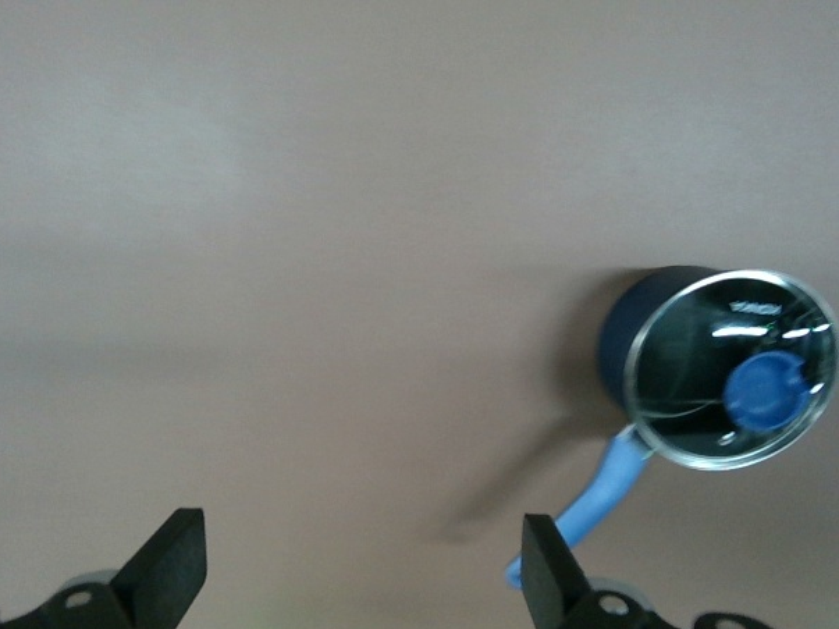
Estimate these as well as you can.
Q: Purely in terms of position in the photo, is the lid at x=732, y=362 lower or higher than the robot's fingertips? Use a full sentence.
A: In the photo, the lid at x=732, y=362 appears higher than the robot's fingertips.
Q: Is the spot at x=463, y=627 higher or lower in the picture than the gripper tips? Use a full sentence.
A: The spot at x=463, y=627 is lower in the picture.
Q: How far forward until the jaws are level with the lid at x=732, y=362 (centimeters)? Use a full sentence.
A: Counting only the direction the gripper points, the lid at x=732, y=362 is ahead of the jaw tips by 27.5 cm.
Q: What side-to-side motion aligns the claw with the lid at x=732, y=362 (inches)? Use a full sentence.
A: To be in line with the lid at x=732, y=362, the fingertips should slide 11.1 in to the right.
